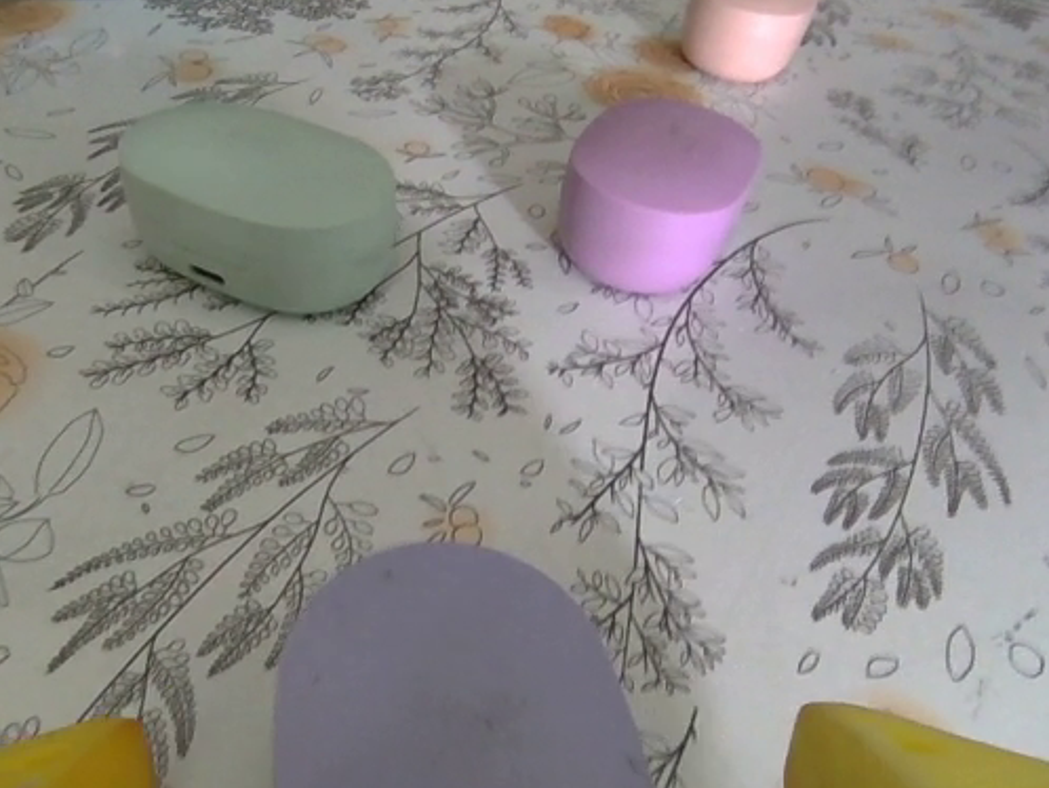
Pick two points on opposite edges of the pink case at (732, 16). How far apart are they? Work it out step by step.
Real size ≈ 3.9 cm
Edges: (690, 6), (804, 35)
Size in pixels = √((804 − 690)² + (35 − 6)²) = 118 px
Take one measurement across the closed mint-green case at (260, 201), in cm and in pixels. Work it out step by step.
Real size ≈ 4.2 cm
Edges: (229, 296), (289, 116)
Size in pixels = √((289 − 229)² + (296 − 116)²) = 190 px
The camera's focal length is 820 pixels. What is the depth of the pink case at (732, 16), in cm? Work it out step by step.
Distance = focal length × real size / size in pixels = 820 × 3.9 / 118 = 27.1 cm
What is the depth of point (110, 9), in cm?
26.9
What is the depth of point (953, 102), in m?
0.292
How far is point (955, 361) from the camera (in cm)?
18.7
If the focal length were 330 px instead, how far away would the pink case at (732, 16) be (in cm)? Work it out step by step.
Distance = focal length × real size / size in pixels = 330 × 3.9 / 118 = 10.9 cm
